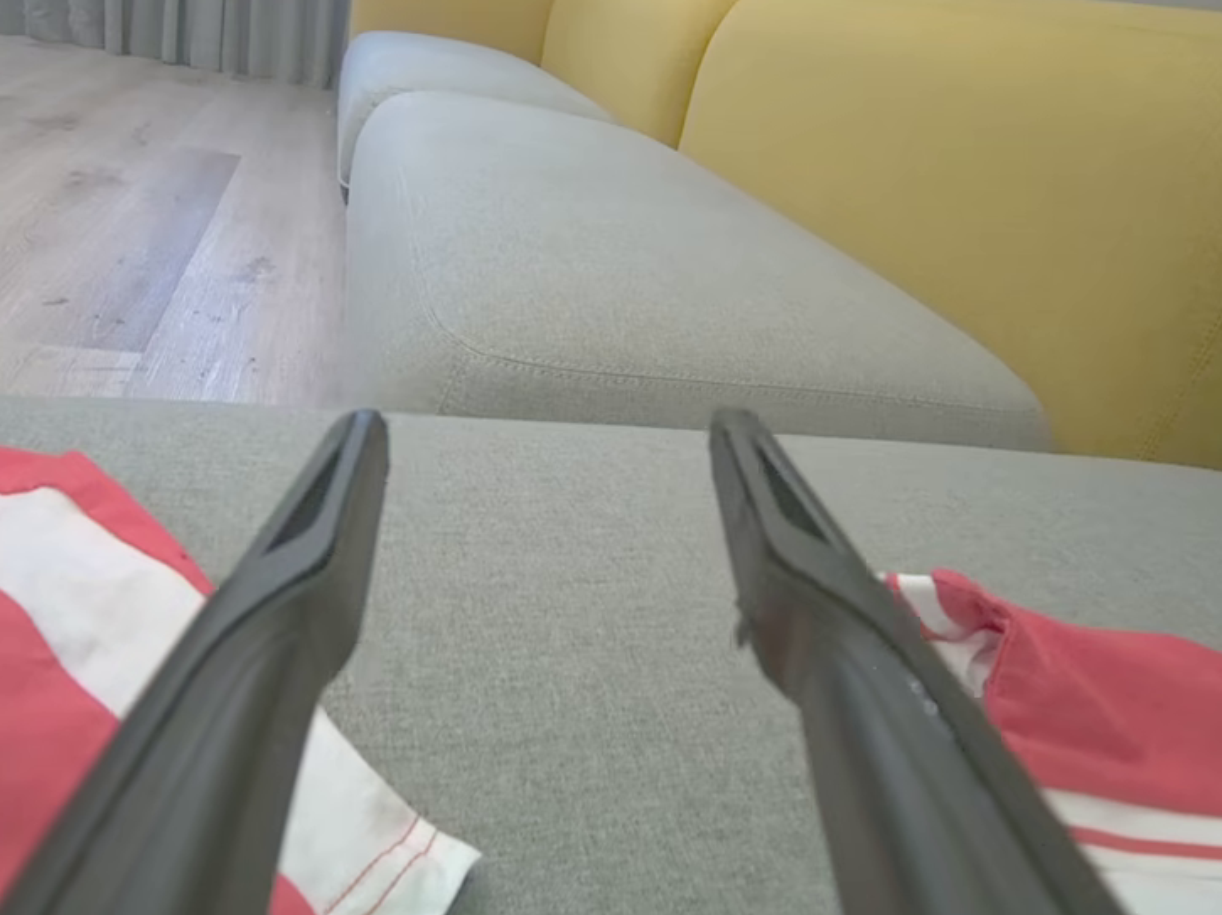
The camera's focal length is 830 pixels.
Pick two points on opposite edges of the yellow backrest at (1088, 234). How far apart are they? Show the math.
Actual size ≈ 41.4 cm
Opposite edges: (1053, 430), (1131, 6)
Apparent size = √((1131 − 1053)² + (430 − 6)²) = 431 px
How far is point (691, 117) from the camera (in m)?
1.574
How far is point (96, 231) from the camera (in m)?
1.483
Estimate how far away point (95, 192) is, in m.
1.663
